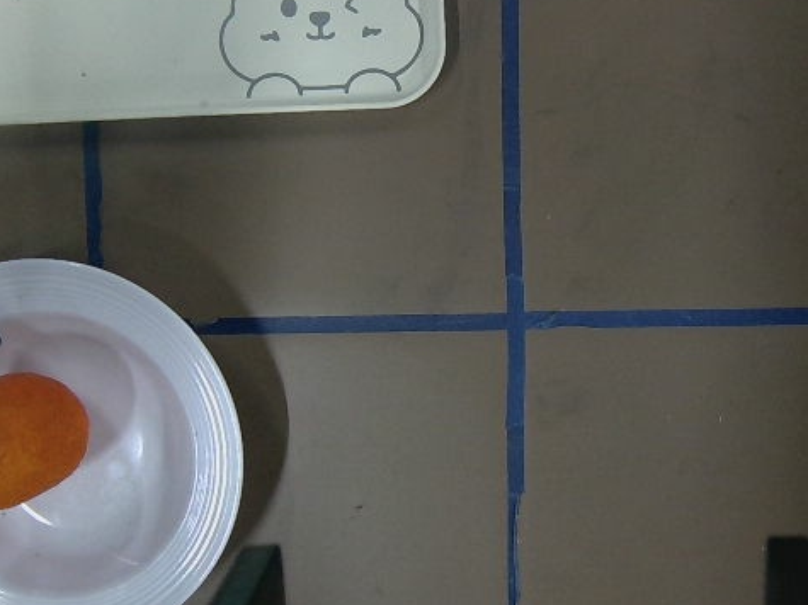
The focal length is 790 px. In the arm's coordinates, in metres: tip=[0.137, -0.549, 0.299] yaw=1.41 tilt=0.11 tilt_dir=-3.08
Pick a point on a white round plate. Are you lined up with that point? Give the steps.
White round plate: at (73, 570)
Where the gripper would land: (497, 372)
Gap right in the image: about -0.251 m
Gap up in the image: about -0.112 m
Image right, in the arm's axes = (cos(yaw), sin(yaw)) = (cos(1.41), sin(1.41)) = (0.160, 0.987)
Image up, in the arm's axes = (-sin(yaw), cos(yaw)) = (-0.987, 0.160)
Move = gap right * image right + gap up * image up = -0.251 * (0.160, 0.987) + (-0.112) * (-0.987, 0.160) = (0.070, -0.266) m
Goal = tip + move = (0.137, -0.549) + (0.070, -0.266) = (0.207, -0.815) m
Distance to move = sqrt(0.070^2 + (-0.266)^2) = 0.275 m
Lined up (within 0.02 m)? 0.275 >= 0.02, so no
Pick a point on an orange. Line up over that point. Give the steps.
Orange: at (9, 435)
Where the gripper would land: (497, 372)
Gap right in the image: about -0.248 m
Gap up in the image: about -0.019 m
Image right, in the arm's axes = (cos(yaw), sin(yaw)) = (cos(1.41), sin(1.41)) = (0.160, 0.987)
Image up, in the arm's axes = (-sin(yaw), cos(yaw)) = (-0.987, 0.160)
Move = gap right * image right + gap up * image up = -0.248 * (0.160, 0.987) + (-0.019) * (-0.987, 0.160) = (-0.021, -0.248) m
Goal = tip + move = (0.137, -0.549) + (-0.021, -0.248) = (0.116, -0.797) m
Distance to move = sqrt((-0.021)^2 + (-0.248)^2) = 0.249 m
Lined up before moving (within 0.02 m)? 0.249 >= 0.02, so no
